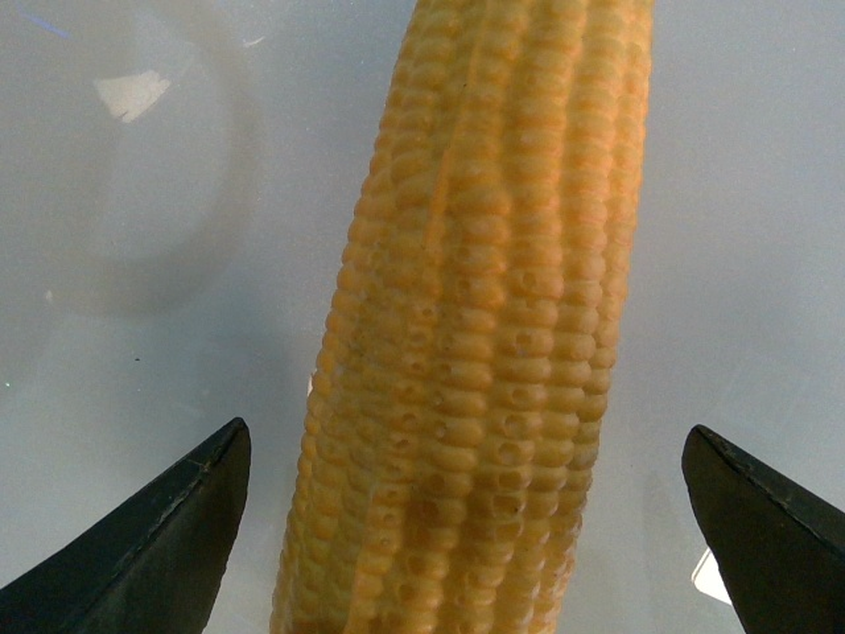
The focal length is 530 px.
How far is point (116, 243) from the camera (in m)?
0.126
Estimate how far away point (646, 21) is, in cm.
7.6
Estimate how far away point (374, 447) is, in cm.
7.5
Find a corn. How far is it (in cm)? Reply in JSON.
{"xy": [458, 396], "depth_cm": 7.1}
